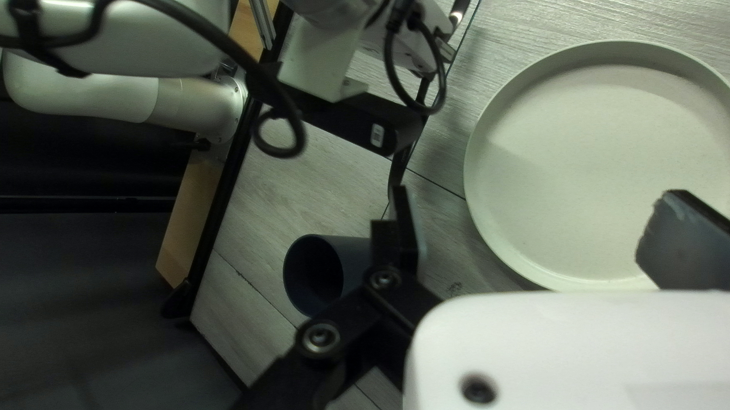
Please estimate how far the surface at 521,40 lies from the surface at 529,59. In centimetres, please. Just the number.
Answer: 2.5
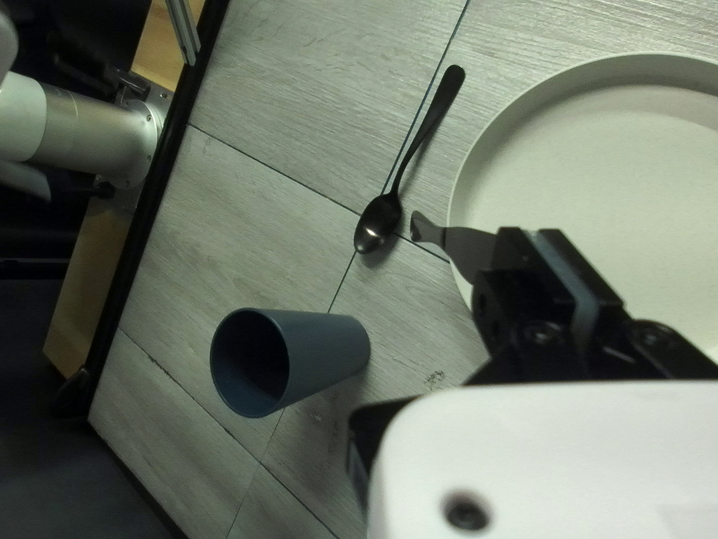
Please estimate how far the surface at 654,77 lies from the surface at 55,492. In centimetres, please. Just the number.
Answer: 81.4
